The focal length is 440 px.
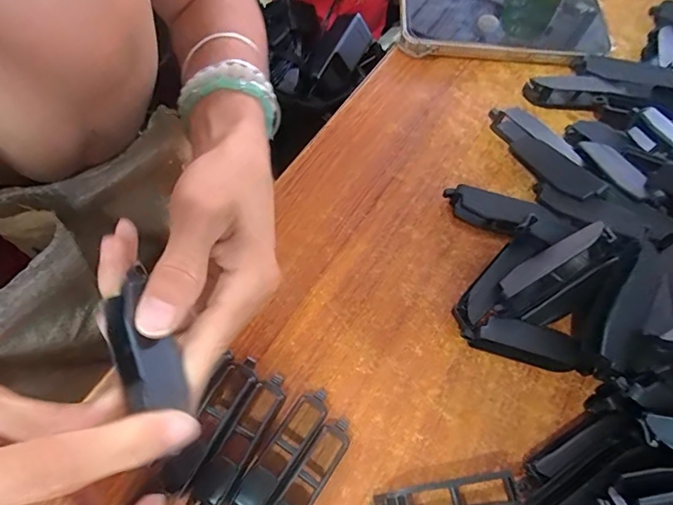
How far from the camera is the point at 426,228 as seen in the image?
0.294 meters

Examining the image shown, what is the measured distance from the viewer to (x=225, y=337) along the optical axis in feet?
0.572

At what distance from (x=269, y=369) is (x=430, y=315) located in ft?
0.337

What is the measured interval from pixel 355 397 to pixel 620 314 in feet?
0.486

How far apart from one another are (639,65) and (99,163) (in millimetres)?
406

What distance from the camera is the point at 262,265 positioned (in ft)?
0.603

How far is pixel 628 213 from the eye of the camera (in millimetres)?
270

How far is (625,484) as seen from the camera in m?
0.195

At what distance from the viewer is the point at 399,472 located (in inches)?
8.90

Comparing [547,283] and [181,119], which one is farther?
[181,119]

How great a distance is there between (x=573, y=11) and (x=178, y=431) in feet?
2.435

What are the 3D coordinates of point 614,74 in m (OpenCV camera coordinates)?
(0.209, -0.133, 0.350)

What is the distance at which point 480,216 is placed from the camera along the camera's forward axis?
0.293m

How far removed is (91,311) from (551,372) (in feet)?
1.211

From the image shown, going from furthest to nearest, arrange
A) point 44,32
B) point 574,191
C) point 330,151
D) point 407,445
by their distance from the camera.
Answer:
point 330,151
point 574,191
point 407,445
point 44,32

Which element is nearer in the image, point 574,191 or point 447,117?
point 574,191

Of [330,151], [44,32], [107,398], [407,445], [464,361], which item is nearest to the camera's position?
[107,398]

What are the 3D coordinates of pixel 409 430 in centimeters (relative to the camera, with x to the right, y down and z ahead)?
(4.0, 9.8, 23.6)

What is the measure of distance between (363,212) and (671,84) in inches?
9.65

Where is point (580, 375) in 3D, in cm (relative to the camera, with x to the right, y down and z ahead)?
(14.3, 7.3, 26.0)

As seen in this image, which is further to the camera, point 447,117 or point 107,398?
point 447,117

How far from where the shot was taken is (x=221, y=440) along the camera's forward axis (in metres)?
0.207

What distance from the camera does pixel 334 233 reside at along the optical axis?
0.938ft
